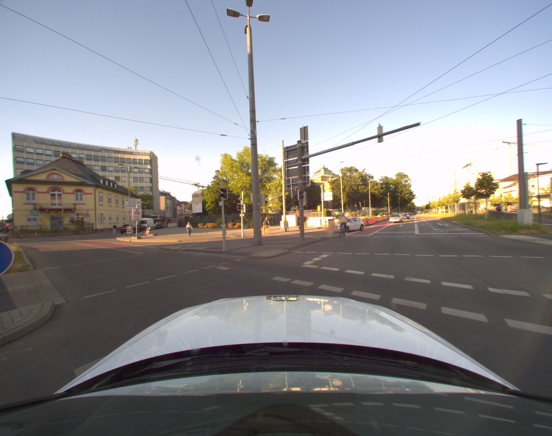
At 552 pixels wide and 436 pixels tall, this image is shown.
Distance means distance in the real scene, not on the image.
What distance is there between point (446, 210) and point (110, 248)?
71335mm

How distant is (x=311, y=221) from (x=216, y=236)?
15.8 metres

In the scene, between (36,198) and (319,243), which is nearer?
(319,243)

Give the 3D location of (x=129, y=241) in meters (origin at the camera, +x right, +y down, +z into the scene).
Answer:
(-14.84, 2.43, 20.38)

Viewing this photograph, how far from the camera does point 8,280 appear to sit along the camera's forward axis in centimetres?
617

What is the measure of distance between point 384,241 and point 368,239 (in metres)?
1.60

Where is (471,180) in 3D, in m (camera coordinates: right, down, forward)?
(29.09, -5.47, 31.37)

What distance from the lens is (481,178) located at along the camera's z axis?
909 inches

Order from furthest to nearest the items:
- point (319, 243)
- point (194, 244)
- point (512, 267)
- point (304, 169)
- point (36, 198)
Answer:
point (36, 198)
point (194, 244)
point (304, 169)
point (319, 243)
point (512, 267)

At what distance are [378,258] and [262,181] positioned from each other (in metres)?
51.9

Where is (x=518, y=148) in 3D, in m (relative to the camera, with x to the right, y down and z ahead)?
(18.82, -5.29, 16.29)

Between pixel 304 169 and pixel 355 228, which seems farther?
pixel 355 228

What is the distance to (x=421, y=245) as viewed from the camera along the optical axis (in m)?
9.52

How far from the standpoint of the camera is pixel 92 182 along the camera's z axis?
40.6 metres

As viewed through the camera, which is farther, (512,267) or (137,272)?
(137,272)

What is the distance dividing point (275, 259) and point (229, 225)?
31.1 m

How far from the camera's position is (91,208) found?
38.1m

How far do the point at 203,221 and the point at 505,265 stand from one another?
54648mm

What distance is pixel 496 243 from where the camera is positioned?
8.90 m

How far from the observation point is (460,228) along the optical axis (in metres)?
16.8

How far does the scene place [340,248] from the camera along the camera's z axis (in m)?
9.60

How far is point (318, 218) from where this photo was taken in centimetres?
3205

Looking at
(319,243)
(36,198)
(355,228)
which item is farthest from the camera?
(36,198)
